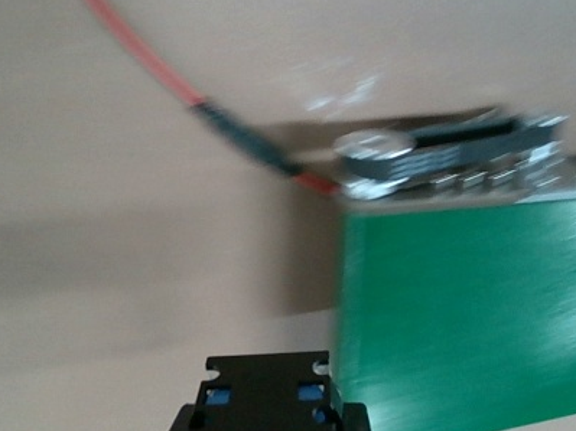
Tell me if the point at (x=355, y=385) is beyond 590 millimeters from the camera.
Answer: No
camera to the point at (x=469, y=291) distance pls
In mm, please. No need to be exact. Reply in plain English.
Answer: The range from the camera to the point at (x=469, y=291) is 265 millimeters.
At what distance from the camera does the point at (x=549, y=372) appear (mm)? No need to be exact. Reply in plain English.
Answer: Seen from the camera, the point at (x=549, y=372) lies at a depth of 303 millimeters.
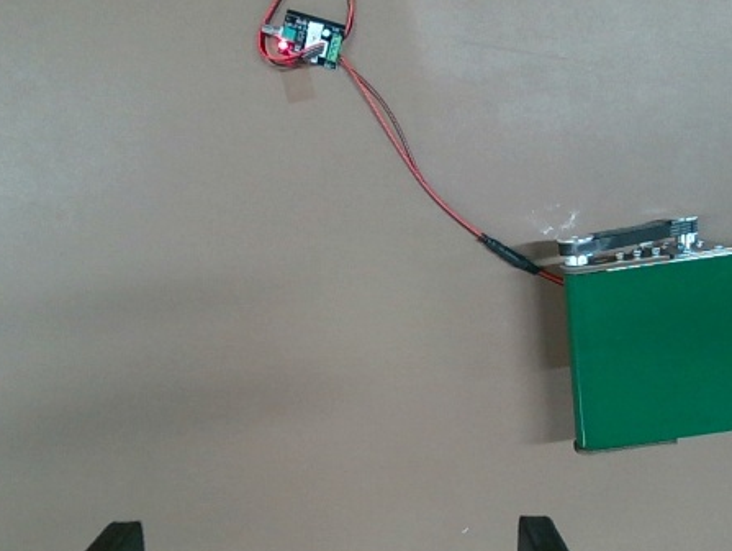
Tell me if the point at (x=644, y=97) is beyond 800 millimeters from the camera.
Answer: No
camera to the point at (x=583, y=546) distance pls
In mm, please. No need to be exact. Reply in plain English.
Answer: The range from the camera to the point at (x=583, y=546) is 606 millimeters.
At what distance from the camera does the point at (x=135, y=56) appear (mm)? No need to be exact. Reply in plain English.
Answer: Seen from the camera, the point at (x=135, y=56) lies at a depth of 527 millimeters.
